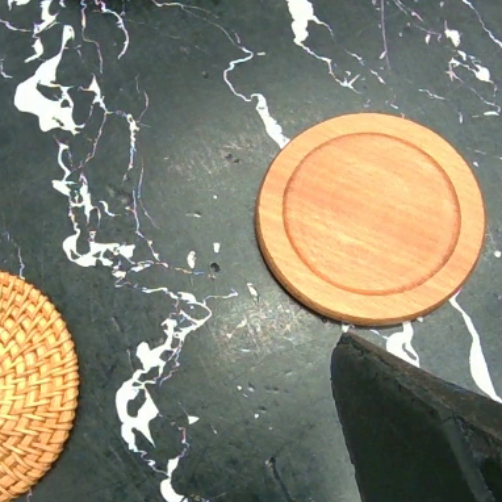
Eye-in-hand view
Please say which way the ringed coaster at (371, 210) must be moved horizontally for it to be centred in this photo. left
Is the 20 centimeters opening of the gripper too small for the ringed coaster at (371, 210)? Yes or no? no
